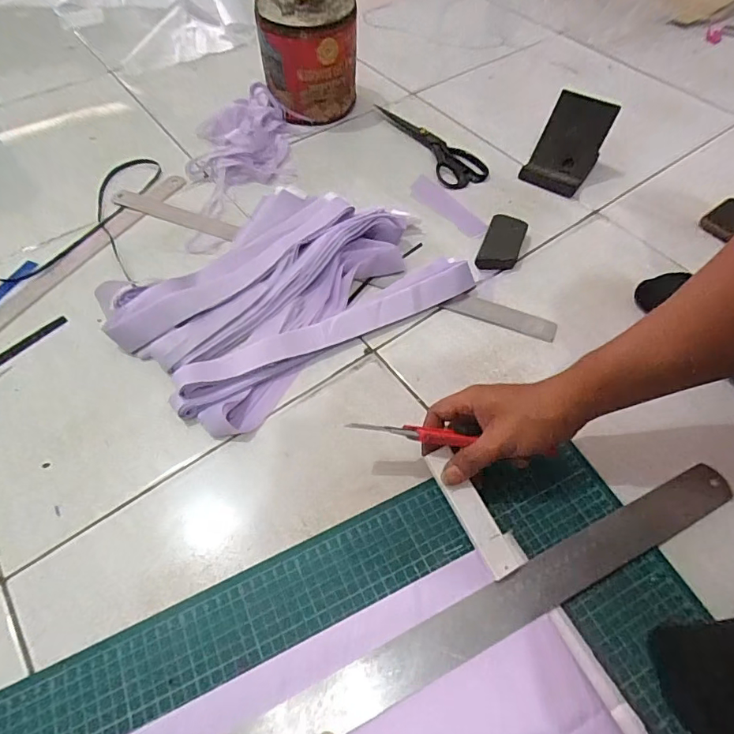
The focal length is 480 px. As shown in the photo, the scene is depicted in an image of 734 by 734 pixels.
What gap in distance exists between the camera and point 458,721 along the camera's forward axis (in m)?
0.359

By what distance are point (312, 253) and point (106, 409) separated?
290 millimetres

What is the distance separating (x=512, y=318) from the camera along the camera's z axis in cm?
56.6

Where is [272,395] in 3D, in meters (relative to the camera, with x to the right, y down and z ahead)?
(-0.100, 0.030, 0.502)

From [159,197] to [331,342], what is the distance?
360 millimetres

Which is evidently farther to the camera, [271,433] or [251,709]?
[271,433]

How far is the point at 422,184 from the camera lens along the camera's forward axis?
0.695m

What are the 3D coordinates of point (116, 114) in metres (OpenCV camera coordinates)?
(-0.406, -0.409, 0.771)

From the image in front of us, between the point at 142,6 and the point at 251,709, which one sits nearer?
the point at 251,709

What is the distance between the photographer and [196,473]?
456 millimetres

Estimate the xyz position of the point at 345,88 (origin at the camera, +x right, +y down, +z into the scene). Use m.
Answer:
(-0.034, -0.439, 0.750)

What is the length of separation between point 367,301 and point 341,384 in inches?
4.46

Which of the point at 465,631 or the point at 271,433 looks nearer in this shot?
the point at 465,631

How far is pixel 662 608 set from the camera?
1.296 ft

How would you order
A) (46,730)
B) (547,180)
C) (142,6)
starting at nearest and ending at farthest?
(46,730) < (547,180) < (142,6)

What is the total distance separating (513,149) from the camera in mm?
756

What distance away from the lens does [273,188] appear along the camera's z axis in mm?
684

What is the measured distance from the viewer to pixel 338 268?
1.902ft

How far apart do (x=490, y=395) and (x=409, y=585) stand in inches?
6.87

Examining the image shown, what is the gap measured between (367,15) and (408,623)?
1164 millimetres

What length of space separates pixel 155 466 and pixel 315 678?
239 millimetres

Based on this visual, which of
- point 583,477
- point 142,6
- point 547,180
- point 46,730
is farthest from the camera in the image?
point 142,6

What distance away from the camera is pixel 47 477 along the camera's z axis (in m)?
0.452
